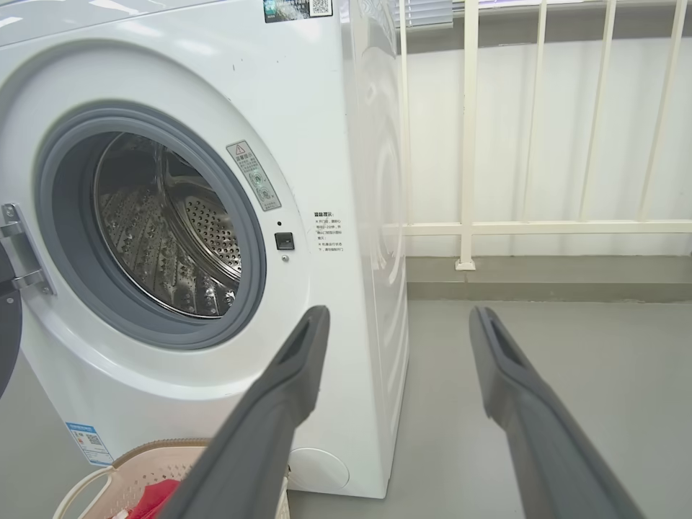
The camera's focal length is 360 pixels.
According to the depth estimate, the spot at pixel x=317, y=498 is 612 millimeters from the camera.
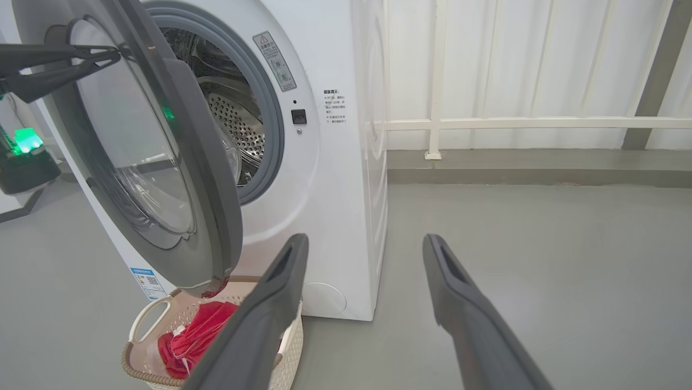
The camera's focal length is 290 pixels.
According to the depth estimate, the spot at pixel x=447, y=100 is 1368 millimeters from the camera.
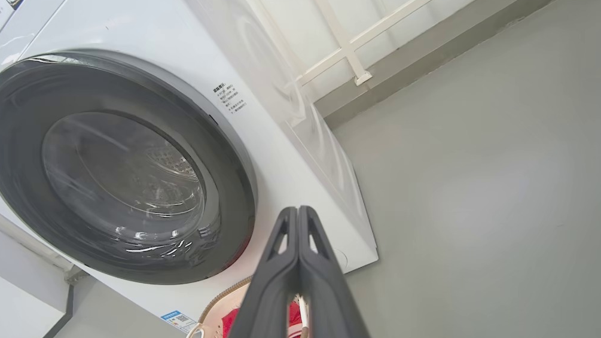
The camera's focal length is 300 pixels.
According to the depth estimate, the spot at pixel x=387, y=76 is 1289 millimeters from the camera.
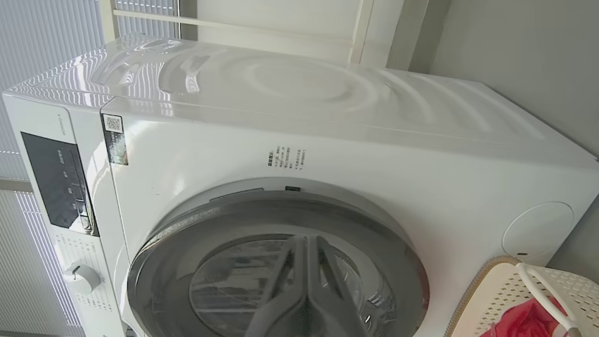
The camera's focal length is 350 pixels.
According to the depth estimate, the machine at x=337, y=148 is 461 millimeters from the camera.
